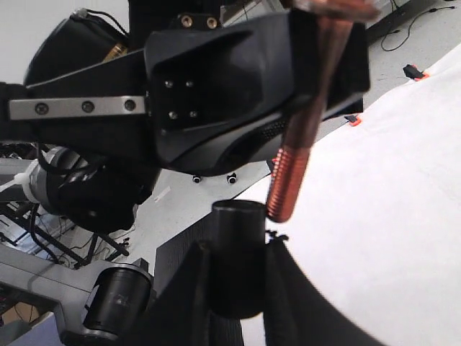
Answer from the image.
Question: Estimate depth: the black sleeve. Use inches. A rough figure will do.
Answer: about 4in

